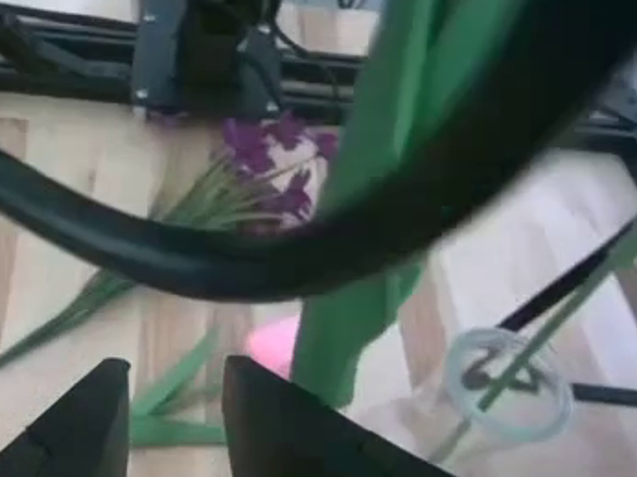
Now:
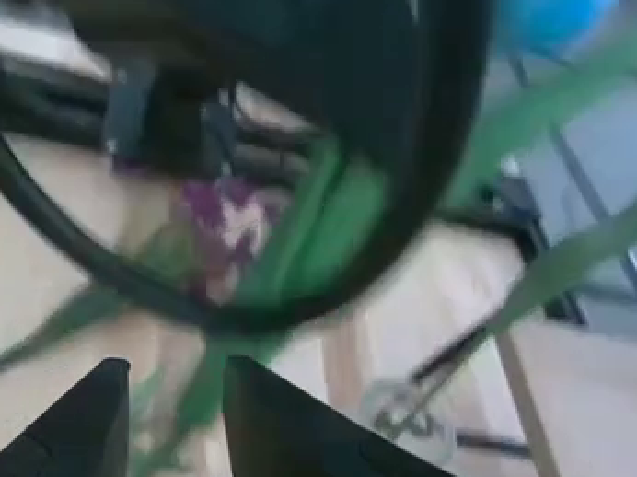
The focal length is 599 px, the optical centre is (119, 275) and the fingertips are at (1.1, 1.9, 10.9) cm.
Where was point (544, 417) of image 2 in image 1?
out of view
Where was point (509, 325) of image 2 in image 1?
[633, 257]
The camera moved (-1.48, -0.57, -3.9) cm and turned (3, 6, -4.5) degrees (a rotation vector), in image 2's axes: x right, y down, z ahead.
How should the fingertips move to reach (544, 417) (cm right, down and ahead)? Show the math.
In image 1: out of view, so can't triangulate
Depth ~ 28.4 cm
Right of the camera ~ 20.4 cm
Down from the camera ~ 6.8 cm
From the fingertips = (right, down, depth) - fingertips = (20.4, 6.8, 28.4) - (1.1, 1.9, 10.9) = (19.3, 4.9, 17.5) cm
Between the fingers? no
